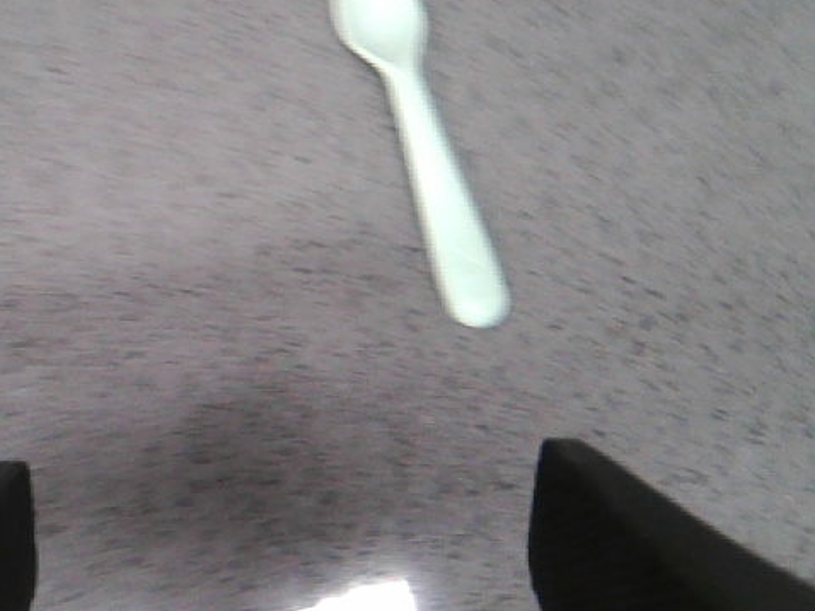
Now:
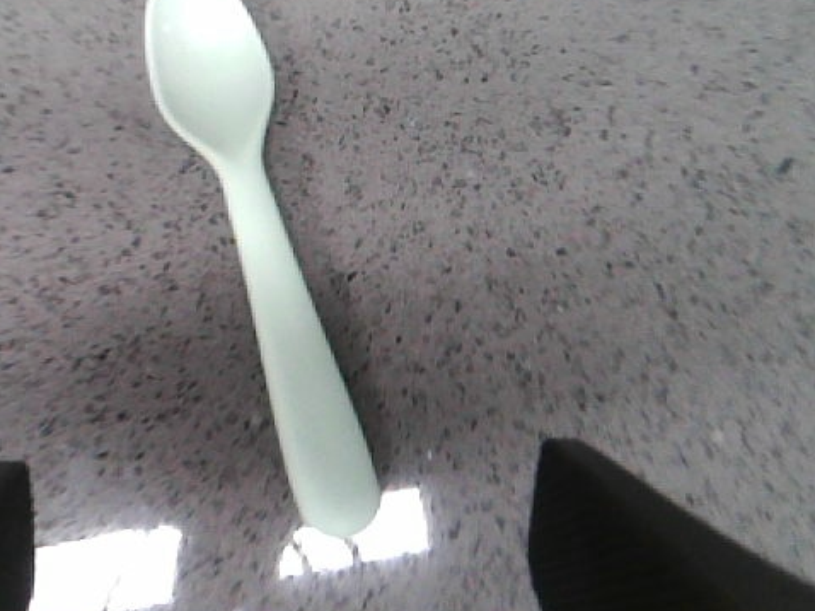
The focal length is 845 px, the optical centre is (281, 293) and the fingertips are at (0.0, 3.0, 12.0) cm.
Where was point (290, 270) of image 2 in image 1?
[444, 138]
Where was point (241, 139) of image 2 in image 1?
[401, 52]
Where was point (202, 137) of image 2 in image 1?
[371, 51]
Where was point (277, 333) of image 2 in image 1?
[436, 183]
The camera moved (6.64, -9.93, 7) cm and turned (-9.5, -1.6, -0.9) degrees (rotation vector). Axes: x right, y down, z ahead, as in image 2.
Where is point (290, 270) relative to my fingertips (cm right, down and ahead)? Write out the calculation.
Match in image 1: (444, 138)
Lens distortion: small
Corrected for the turn = (444, 138) rotated by (9.5, 1.6, 0.9) degrees = (480, -11)
Shift in y = -11 - 270 = -281 px
Pixels from centre = -11 - 293 = -304 px
Depth = (focal length * move down - pixels from centre * move ahead) / shift = (845 * (-9.93) - (-304) * 7) / (-281) = (-8390.85 - (-2128)) / (-281) = -6262.85 / (-281) = 22.3 cm
Right of the camera = (x - centre x) * depth / focal length = (290 - 281) * 22.3 / 845 = 0.2 cm
Down from the camera = (y - centre y) * depth / focal length = (270 - 293) * 22.3 / 845 = -0.6 cm
From the fingertips = (right, down, depth) - fingertips = (0.2, -0.6, 22.3) - (0.0, 3.0, 12.0) = (0.2, -3.6, 10.3) cm
If I closed now, would that point be between the fingertips? no
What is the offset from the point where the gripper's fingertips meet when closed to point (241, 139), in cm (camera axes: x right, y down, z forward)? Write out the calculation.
Match in image 1: (401, 52)
Lens distortion: small
Corrected for the turn = (401, 52) rotated by (9.5, 1.6, 0.9) degrees = (439, -108)
Shift in y = -108 - 139 = -247 px
Pixels from centre = -108 - 293 = -401 px
Depth = (focal length * move down - pixels from centre * move ahead) / shift = (845 * (-9.93) - (-401) * 7) / (-247) = (-8390.85 - (-2807)) / (-247) = -5583.85 / (-247) = 22.6 cm
Right of the camera = (x - centre x) * depth / focal length = (241 - 281) * 22.6 / 845 = -1.1 cm
Down from the camera = (y - centre y) * depth / focal length = (139 - 293) * 22.6 / 845 = -4.1 cm
From the fingertips = (right, down, depth) - fingertips = (-1.1, -4.1, 22.6) - (0.0, 3.0, 12.0) = (-1.1, -7.1, 10.6) cm
If I closed now, would that point be between the fingertips? no
